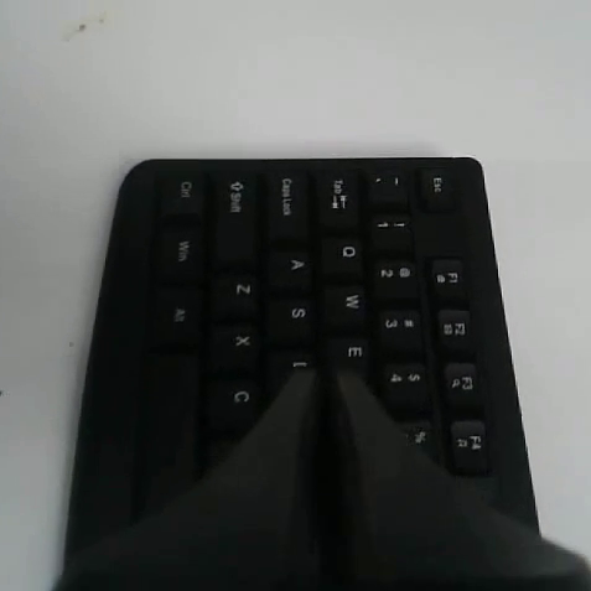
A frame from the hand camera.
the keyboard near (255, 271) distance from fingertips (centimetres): 10.7
